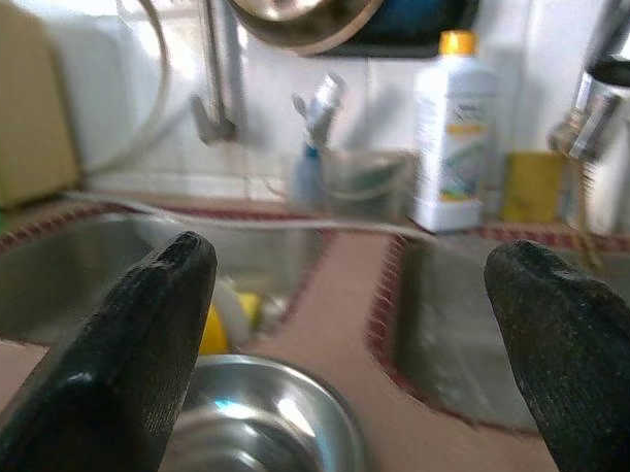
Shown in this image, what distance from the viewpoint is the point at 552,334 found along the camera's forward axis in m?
0.07

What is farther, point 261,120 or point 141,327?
point 261,120

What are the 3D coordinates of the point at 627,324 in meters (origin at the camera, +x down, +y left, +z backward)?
(0.014, -0.048, -0.064)

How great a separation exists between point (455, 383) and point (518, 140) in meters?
0.31

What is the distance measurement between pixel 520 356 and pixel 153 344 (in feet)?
0.23

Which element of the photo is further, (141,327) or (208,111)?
(208,111)

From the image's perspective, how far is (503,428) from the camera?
0.711ft

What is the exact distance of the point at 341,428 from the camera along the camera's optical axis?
0.19 meters

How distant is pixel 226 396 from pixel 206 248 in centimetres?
15.8

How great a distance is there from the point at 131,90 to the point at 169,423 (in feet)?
2.20

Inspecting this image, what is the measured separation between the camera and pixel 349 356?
27.5 cm

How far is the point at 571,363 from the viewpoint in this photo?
0.226 feet

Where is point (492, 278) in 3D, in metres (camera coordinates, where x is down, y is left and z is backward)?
(0.010, -0.041, -0.097)

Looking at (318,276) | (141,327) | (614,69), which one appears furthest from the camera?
(318,276)

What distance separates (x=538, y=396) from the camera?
7.8cm

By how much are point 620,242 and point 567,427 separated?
500mm

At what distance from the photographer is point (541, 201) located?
50.9 centimetres

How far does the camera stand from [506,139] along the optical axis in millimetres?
525

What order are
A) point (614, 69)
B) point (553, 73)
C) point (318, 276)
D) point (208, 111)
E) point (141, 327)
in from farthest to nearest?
point (208, 111) → point (553, 73) → point (318, 276) → point (614, 69) → point (141, 327)

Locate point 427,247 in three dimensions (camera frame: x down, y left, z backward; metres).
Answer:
(0.014, -0.128, -0.475)

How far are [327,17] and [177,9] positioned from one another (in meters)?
0.24

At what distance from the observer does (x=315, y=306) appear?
339 millimetres

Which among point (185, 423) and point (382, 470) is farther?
point (185, 423)
